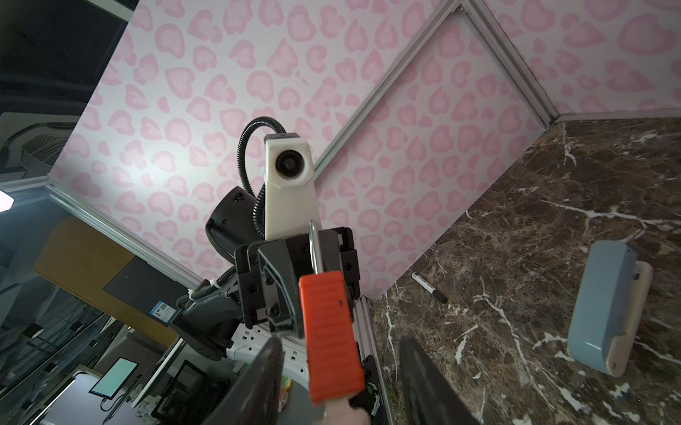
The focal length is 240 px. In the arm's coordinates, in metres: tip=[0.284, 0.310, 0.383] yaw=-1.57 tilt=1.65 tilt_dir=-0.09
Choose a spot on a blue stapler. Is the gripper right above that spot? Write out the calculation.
Blue stapler: at (615, 279)
Going straight down, the gripper lands at: (336, 349)
Error right in the image ~ 0.160 m
Error up in the image ~ 0.170 m
Image right, in the arm's axes = (cos(yaw), sin(yaw)) = (cos(-1.57), sin(-1.57)) = (0.001, -1.000)
Image up, in the arm's axes = (-sin(yaw), cos(yaw)) = (1.000, 0.001)
Move = error right * image right + error up * image up = 0.160 * (0.001, -1.000) + 0.170 * (1.000, 0.001) = (0.170, -0.160) m
Target = tip + move = (0.284, 0.310) + (0.170, -0.160) = (0.454, 0.150) m
Distance to move = sqrt(0.170**2 + (-0.160)**2) = 0.233 m
Lined up (within 0.02 m)? 0.233 >= 0.02, so no
